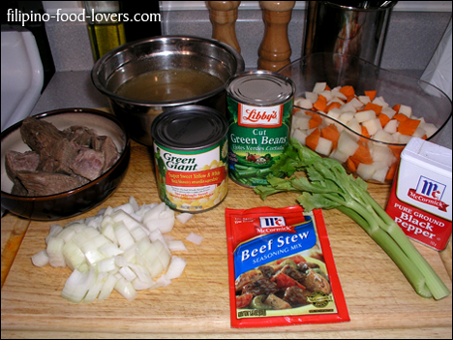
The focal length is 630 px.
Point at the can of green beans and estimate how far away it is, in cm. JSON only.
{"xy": [257, 123], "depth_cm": 64.8}
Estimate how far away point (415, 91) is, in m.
0.779
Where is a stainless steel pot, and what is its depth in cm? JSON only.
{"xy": [163, 59], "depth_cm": 79.0}
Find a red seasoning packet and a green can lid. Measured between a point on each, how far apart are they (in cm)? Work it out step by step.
Red seasoning packet: pixel (282, 268), depth: about 61.6 cm
Green can lid: pixel (189, 128), depth: about 64.3 cm
Gap in the image plane: about 16.8 cm
Depth gap = 64.3 - 61.6 = 2.7 cm
Straight-line distance = sqrt(gap in the image plane^2 + depth gap^2) = sqrt(16.8^2 + 2.7^2) = 17.0 cm
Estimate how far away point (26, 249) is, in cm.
64.5
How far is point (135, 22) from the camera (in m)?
0.819
